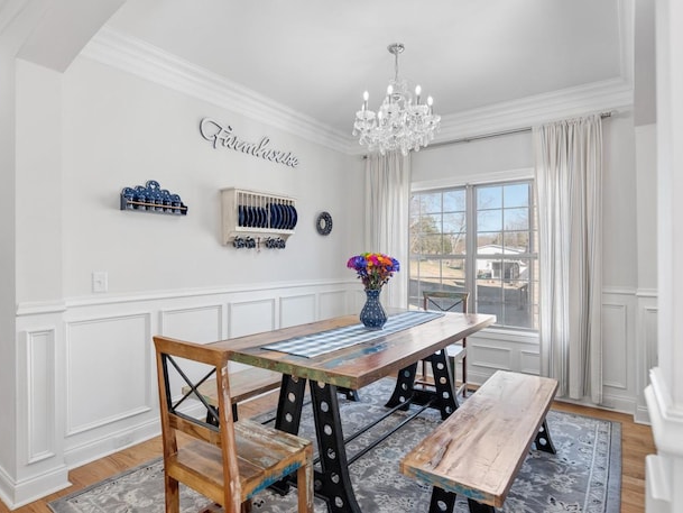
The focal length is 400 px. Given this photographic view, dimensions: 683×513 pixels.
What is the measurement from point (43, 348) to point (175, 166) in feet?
5.12

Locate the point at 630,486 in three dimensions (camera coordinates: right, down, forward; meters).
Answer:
(1.67, 1.33, 2.30)

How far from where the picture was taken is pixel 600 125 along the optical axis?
3.48 m

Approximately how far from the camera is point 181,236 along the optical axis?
319 centimetres

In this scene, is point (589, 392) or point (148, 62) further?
point (589, 392)

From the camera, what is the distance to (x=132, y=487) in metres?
2.30

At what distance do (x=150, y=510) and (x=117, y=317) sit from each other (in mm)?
1270

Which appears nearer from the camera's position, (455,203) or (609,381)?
(609,381)

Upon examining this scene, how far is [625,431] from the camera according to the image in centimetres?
304

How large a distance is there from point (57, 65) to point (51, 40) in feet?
0.62

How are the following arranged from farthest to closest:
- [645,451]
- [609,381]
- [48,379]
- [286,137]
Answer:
1. [286,137]
2. [609,381]
3. [645,451]
4. [48,379]

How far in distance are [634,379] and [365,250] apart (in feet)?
9.46

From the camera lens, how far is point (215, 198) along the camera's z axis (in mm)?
3447

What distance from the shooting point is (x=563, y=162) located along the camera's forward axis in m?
3.63

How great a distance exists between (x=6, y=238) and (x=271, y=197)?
2.00 metres

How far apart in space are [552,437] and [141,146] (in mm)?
3700

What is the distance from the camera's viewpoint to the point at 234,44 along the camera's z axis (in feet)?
9.38

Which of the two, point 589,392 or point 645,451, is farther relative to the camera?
point 589,392

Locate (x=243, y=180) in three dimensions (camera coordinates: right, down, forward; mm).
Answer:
(-905, -708, 3699)

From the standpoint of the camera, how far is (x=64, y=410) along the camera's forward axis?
8.21 ft

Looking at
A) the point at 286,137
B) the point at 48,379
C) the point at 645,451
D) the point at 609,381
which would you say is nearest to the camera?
the point at 48,379

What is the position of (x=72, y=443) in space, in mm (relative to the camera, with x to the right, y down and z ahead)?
(-1729, 1203, 2561)

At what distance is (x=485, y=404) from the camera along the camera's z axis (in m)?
2.26
